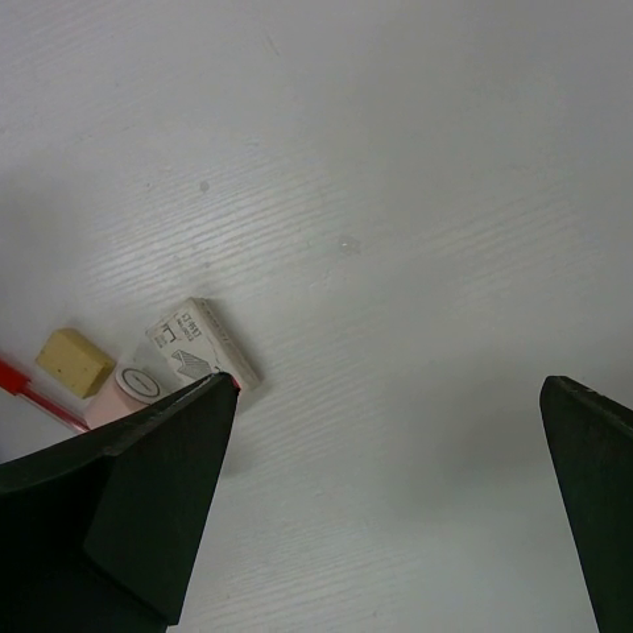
Which way to the pink eraser at <132, 387> from the tool tip, left or right?
A. left B. right
A
how far left or right do the fingers have to go to be in line with the white labelled eraser at <205, 343>
A. 8.7 centimeters right B. 8.7 centimeters left
B
How far must the jaws travel forward to reach the level of the tan eraser at <75, 363>?
A. 6.9 centimeters B. 1.9 centimeters C. 3.6 centimeters
A
Left or right of the claw is the tan eraser at <75, 363>?
A. right B. left
B
Quick check: fingertips to the white labelled eraser at <205, 343>, along the approach axis, how far?
A. 7.1 centimeters B. 10.3 centimeters
A
